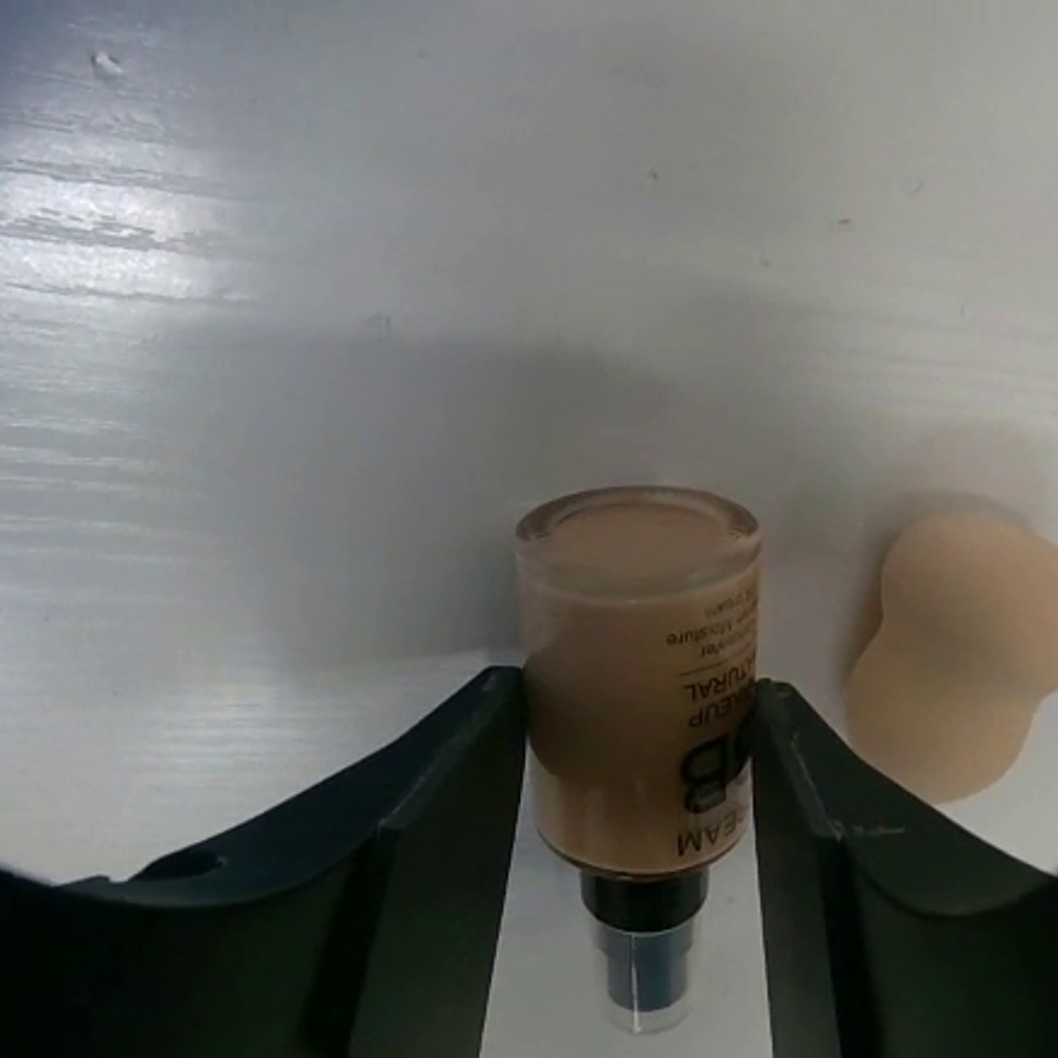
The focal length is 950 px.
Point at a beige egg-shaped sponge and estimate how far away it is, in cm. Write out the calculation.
Position in the image: (991, 611)
Endpoints: (882, 596), (1038, 707)
Size in the image = √((1038 − 882)² + (707 − 596)²) = 191 px
Physical size ≈ 3.2 cm
Distance = focal length × physical size ÷ size in the image = 950 × 3.2 ÷ 191 = 15.9 cm
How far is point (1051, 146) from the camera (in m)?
0.155
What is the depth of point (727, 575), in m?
0.130
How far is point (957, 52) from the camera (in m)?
0.144
